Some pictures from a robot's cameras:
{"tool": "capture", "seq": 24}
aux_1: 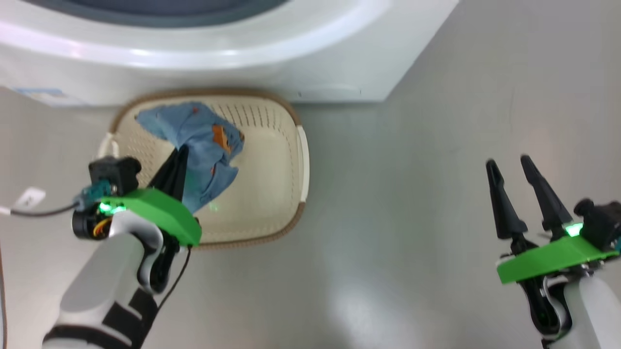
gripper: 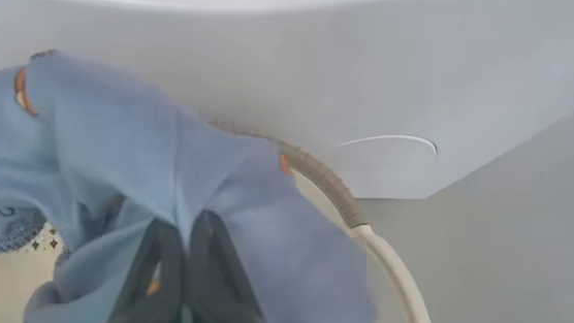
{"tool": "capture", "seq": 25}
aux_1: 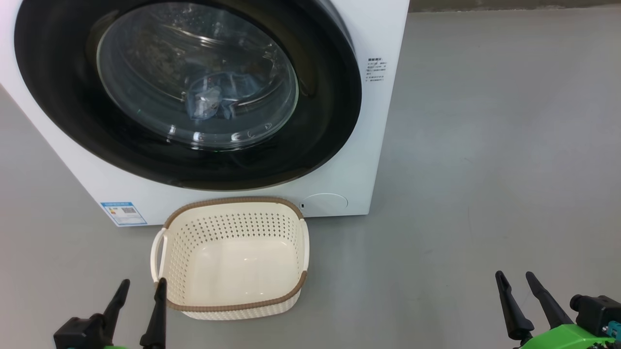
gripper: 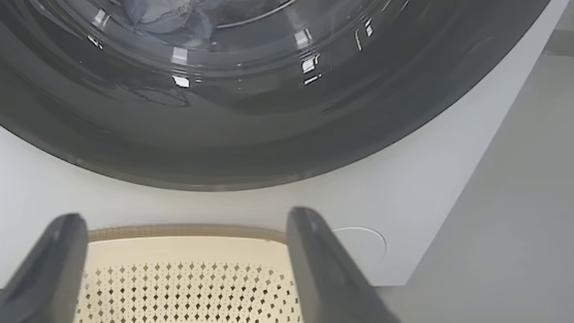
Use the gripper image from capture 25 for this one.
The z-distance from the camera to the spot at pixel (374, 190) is fifty-three centimetres.
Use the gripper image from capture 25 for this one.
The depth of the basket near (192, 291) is fifty-five centimetres.
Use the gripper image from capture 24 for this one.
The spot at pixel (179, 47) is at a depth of twenty-one centimetres.
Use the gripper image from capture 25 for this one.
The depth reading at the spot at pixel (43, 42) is thirty-three centimetres.
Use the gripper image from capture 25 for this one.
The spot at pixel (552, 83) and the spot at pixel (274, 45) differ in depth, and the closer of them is the spot at pixel (274, 45).
